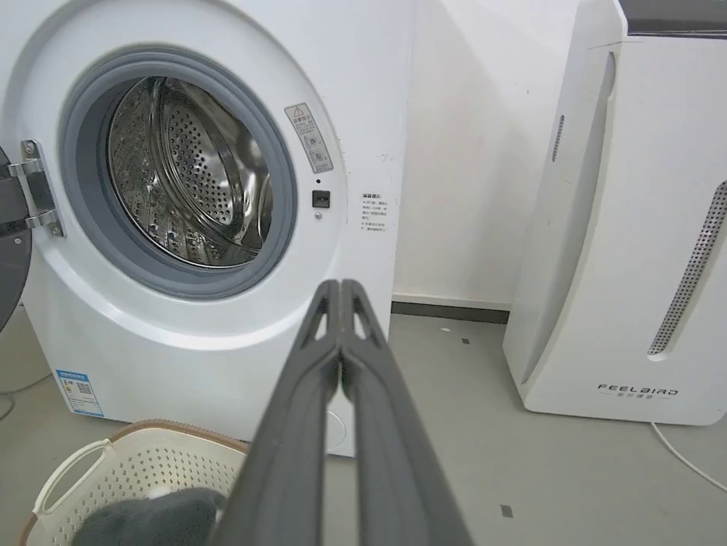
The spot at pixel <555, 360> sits 71.8 centimeters from the camera.
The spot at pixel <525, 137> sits 85.9 centimeters from the camera.
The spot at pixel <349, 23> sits 36.3 centimeters from the camera.
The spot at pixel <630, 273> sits 61.2 centimeters from the camera.
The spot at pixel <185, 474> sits 55.1 centimeters from the camera.
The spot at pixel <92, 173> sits 50.6 centimeters from the camera.
